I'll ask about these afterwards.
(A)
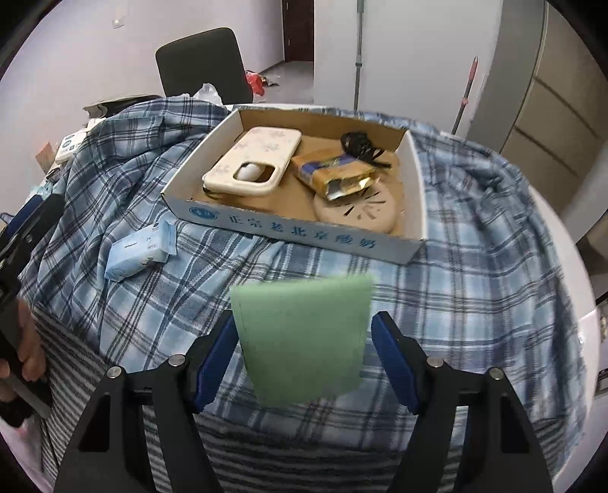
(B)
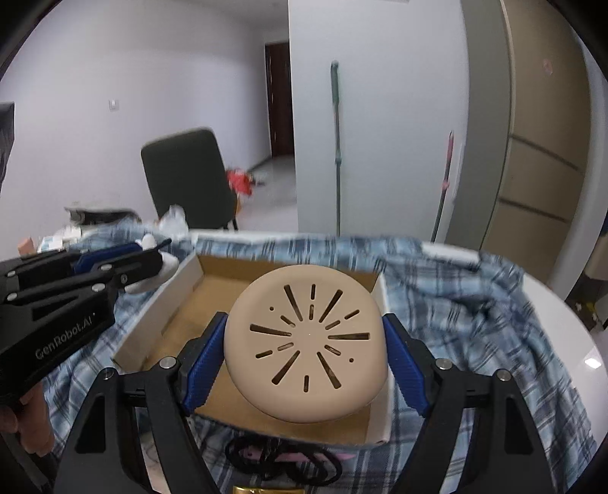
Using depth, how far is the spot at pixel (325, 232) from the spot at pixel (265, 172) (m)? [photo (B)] 2.222 meters
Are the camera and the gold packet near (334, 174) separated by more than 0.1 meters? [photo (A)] yes
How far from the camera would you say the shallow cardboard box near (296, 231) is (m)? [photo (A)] 0.189 meters
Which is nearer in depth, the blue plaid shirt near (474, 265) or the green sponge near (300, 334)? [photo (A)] the green sponge
